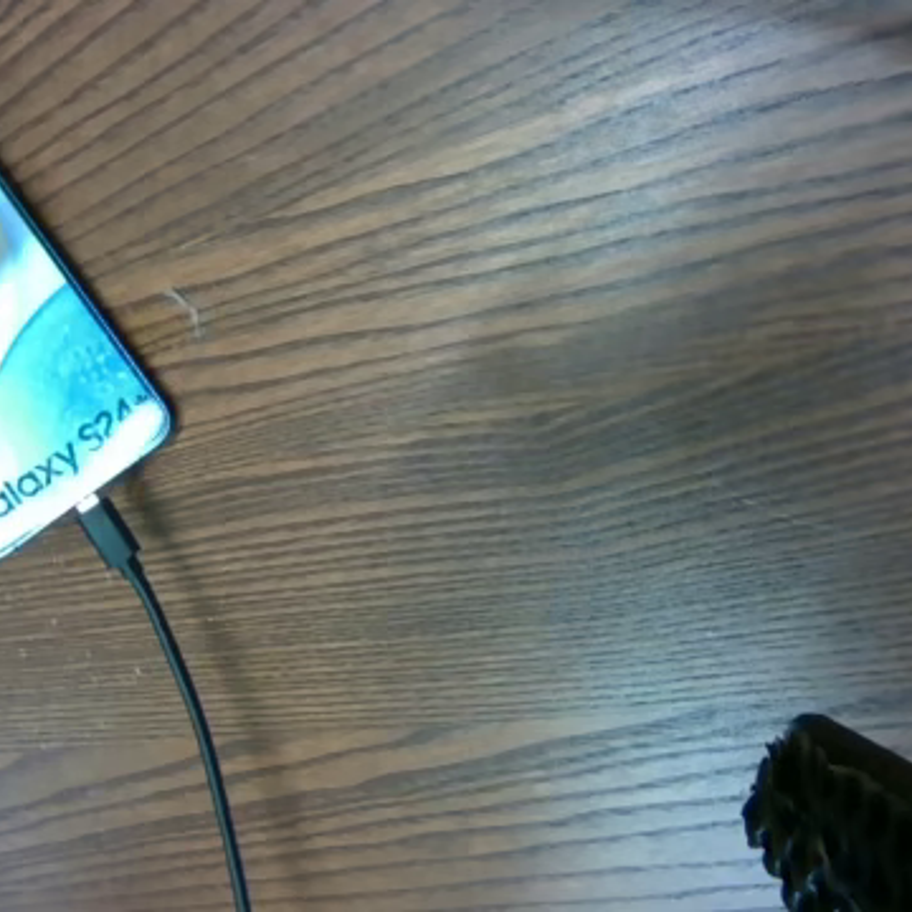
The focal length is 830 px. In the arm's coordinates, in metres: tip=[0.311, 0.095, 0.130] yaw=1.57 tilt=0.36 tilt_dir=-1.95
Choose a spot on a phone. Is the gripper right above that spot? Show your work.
Phone: at (8, 391)
Where the gripper would land: (556, 441)
Error right in the picture ≈ -0.174 m
Error up in the picture ≈ 0.001 m
Picture right, in the arm's axes = (cos(yaw), sin(yaw)) = (cos(1.57), sin(1.57)) = (0.001, 1.000)
Picture up, in the arm's axes = (-sin(yaw), cos(yaw)) = (-1.000, 0.001)
Move = error right × picture right + error up × picture up = -0.174 × (0.001, 1.000) + 0.001 × (-1.000, 0.001) = (-0.001, -0.174) m
Goal = tip + move = (0.311, 0.095) + (-0.001, -0.174) = (0.310, -0.079) m
Distance to move = √((-0.001)² + (-0.174)²) = 0.174 m
Lined up (within 0.02 m)? 0.174 ≥ 0.02, so no
